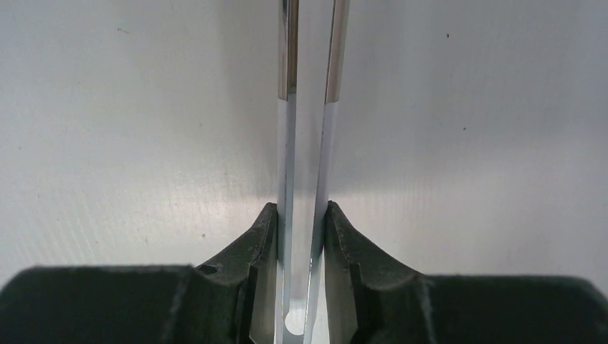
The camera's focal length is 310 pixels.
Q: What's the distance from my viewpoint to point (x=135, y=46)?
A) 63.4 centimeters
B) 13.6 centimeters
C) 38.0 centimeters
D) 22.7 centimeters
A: B)
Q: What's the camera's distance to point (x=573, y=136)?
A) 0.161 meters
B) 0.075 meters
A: A)
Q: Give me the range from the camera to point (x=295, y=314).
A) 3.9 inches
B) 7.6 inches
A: B)
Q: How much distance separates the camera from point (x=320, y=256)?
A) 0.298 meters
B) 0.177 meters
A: B)
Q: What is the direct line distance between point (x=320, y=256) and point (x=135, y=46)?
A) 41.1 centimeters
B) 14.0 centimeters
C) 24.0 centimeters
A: B)
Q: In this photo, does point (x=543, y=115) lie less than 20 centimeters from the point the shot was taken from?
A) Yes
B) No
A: A)
